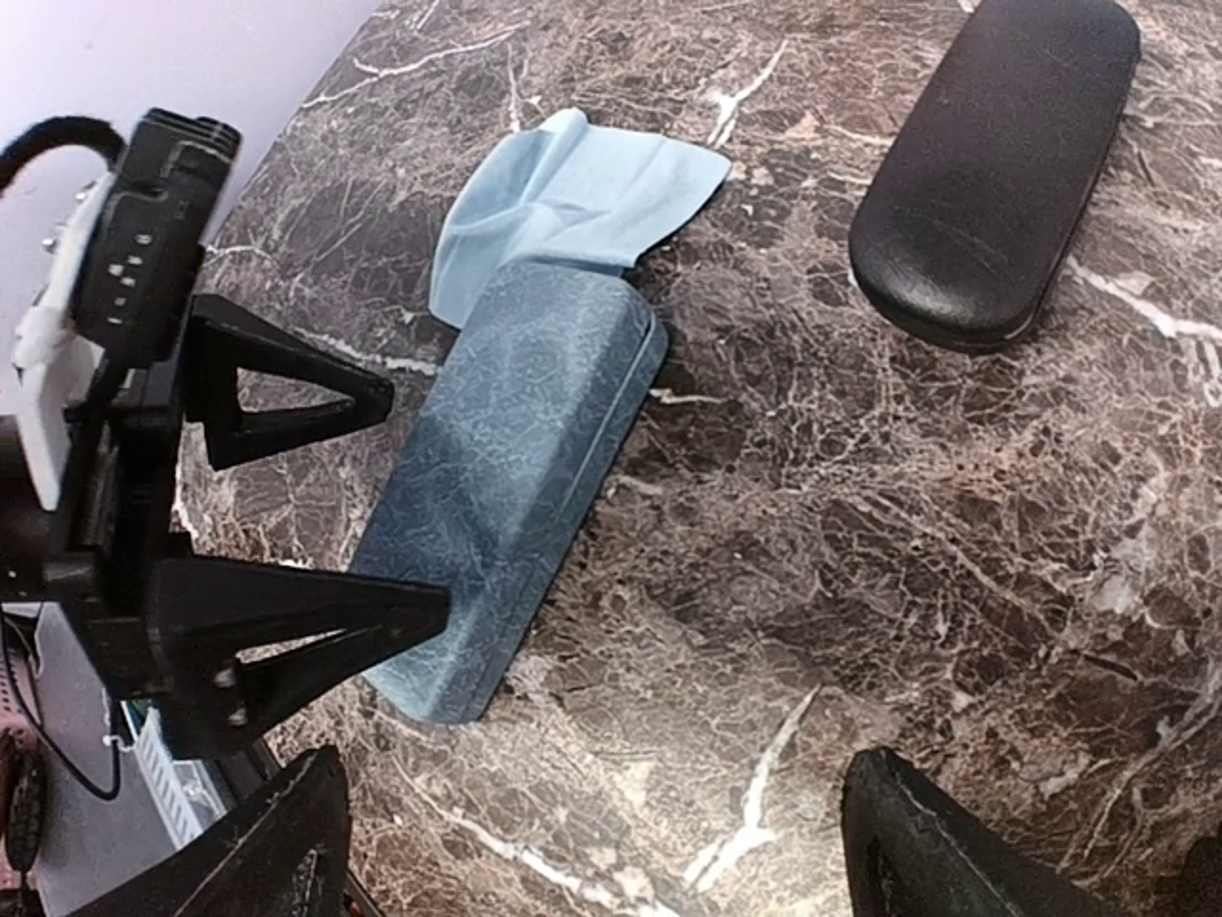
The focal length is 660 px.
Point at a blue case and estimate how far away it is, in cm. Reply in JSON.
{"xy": [531, 405], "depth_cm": 20.7}
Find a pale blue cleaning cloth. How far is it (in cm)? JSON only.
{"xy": [569, 191], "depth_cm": 27.8}
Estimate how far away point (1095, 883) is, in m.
0.111
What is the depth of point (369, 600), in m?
0.152
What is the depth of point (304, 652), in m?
0.161
